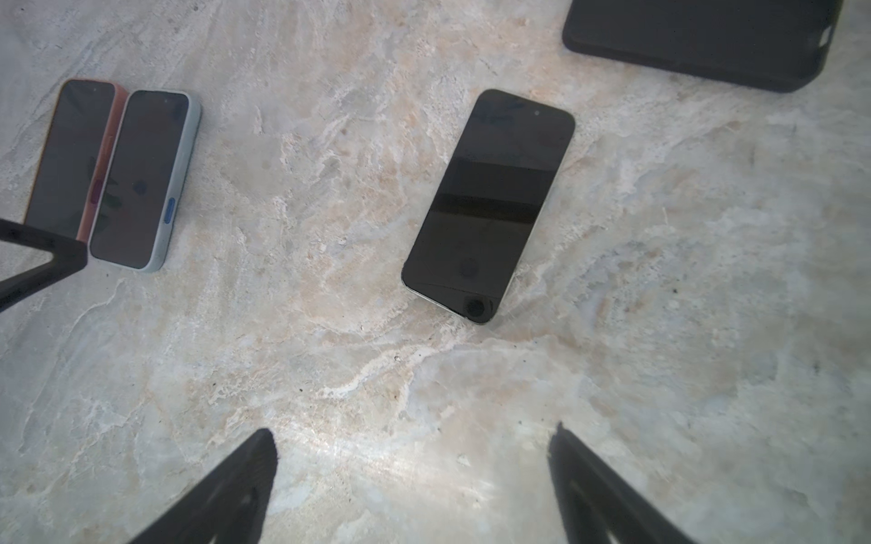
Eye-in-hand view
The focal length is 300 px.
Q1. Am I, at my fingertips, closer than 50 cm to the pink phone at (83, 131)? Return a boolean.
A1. True

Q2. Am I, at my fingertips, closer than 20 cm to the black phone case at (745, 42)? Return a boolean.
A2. False

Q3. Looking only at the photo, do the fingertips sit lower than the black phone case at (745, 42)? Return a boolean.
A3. True

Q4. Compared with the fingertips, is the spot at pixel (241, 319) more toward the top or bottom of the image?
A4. Top

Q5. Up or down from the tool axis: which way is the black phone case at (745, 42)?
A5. Up

